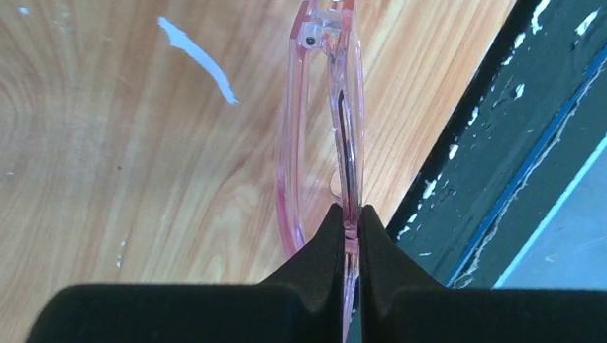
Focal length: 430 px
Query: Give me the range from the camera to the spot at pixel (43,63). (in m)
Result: Roughly 0.117 metres.
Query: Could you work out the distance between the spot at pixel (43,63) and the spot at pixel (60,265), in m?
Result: Roughly 0.073 metres.
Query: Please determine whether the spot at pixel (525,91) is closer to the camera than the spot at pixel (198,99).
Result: No.
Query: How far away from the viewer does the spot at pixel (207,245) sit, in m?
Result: Roughly 0.176 metres.
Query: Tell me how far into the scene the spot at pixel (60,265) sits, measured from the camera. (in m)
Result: Roughly 0.156 metres.
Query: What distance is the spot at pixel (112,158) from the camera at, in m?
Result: Roughly 0.140 metres.
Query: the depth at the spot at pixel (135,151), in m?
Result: Roughly 0.141 metres.
